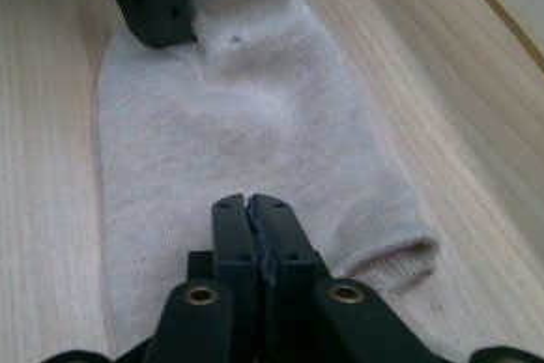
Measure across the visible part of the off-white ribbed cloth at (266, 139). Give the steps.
Physical span ≈ 8.0 cm
Edge pixels: (103, 175), (367, 117)
Span in pixels = √((367 − 103)² + (175 − 117)²) = 270 px
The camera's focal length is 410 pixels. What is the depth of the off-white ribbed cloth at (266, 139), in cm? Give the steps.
Depth = focal length × physical span / span in pixels = 410 × 8.0 / 270 = 12.1 cm
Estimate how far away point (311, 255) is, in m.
0.07
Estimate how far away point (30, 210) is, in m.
0.12
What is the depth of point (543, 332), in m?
0.10
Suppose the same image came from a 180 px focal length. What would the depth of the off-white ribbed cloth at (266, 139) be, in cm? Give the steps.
Depth = focal length × physical span / span in pixels = 180 × 8.0 / 270 = 5.3 cm
